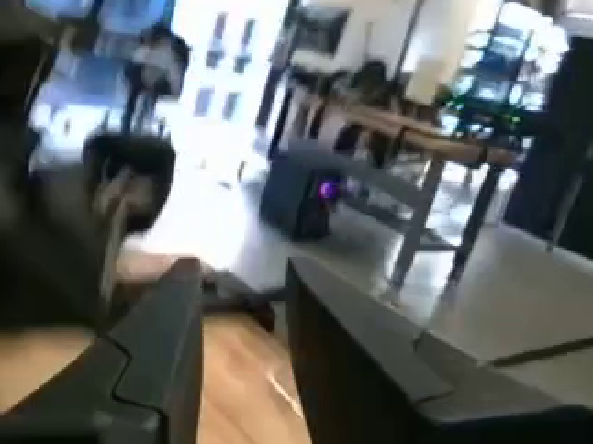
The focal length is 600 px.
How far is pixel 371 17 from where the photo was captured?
17.610ft

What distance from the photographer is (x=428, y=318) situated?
312.6cm

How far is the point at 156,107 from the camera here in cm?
497.9

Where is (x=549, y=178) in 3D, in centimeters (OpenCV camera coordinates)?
(197.8, -35.4, 511.0)

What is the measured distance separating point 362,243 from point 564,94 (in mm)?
2305

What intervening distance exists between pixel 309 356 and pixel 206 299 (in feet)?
2.019

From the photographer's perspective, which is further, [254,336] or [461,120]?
[461,120]

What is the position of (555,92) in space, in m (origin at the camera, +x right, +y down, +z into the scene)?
(2.023, -1.037, 5.068)

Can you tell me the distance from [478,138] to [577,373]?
1310 mm

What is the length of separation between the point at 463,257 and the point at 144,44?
2.939m

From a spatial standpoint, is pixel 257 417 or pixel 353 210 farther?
pixel 353 210

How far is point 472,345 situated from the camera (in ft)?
9.711

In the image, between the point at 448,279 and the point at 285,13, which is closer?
the point at 448,279

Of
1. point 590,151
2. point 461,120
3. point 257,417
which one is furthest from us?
point 590,151

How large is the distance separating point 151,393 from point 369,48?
540.0cm

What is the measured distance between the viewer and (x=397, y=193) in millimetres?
3427

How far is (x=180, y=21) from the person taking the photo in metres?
4.837

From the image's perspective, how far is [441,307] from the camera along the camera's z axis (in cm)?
331.5

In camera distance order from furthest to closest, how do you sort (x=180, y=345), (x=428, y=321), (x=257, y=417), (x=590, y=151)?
(x=590, y=151) → (x=428, y=321) → (x=257, y=417) → (x=180, y=345)

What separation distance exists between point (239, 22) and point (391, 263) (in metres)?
2.610

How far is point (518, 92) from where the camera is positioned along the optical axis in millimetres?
5060

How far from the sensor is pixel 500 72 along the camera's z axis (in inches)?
198.39

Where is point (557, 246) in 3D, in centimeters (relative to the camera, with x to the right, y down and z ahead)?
(201.6, 18.3, 510.6)
